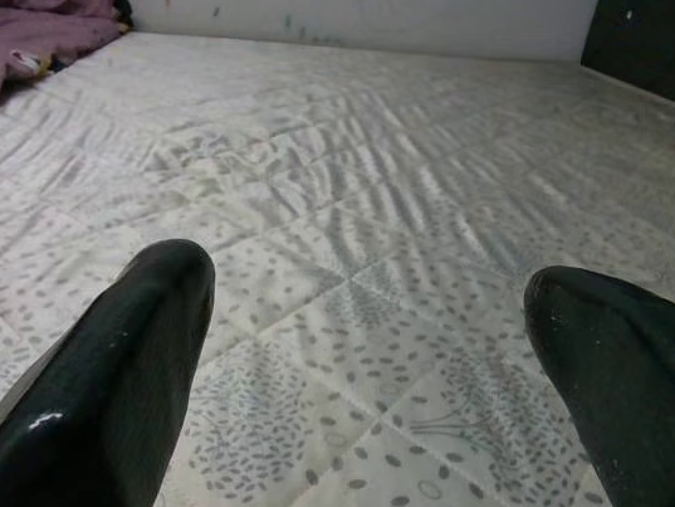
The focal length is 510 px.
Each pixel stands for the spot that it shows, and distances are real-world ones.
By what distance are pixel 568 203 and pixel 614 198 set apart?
7.8 centimetres

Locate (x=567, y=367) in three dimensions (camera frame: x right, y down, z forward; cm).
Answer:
(4.0, 2.0, 8.8)

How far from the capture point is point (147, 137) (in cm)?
65.5

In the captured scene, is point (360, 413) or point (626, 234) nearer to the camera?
point (360, 413)

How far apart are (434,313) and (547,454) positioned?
0.13 m

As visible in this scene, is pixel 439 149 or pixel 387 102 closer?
pixel 439 149

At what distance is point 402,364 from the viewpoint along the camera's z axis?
13.05 inches

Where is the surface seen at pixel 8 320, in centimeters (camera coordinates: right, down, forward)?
(-21.9, 4.4, 34.1)

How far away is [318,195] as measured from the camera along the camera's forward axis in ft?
1.78

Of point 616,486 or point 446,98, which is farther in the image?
point 446,98

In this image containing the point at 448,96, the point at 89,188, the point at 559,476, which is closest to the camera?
the point at 559,476

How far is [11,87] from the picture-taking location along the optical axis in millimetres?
803

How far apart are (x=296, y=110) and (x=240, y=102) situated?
95mm

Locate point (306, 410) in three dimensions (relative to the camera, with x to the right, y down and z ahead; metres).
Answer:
(-0.018, 0.090, 0.293)

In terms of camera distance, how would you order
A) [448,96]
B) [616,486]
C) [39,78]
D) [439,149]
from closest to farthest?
[616,486]
[439,149]
[39,78]
[448,96]

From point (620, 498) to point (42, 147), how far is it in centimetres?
67.6

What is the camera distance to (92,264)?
403 millimetres

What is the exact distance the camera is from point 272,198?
1.747 feet

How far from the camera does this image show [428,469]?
0.27 meters

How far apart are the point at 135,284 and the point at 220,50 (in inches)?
48.30

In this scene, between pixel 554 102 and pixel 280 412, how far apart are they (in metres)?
1.00

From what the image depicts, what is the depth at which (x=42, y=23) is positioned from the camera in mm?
1079

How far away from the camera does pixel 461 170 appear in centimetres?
65.0
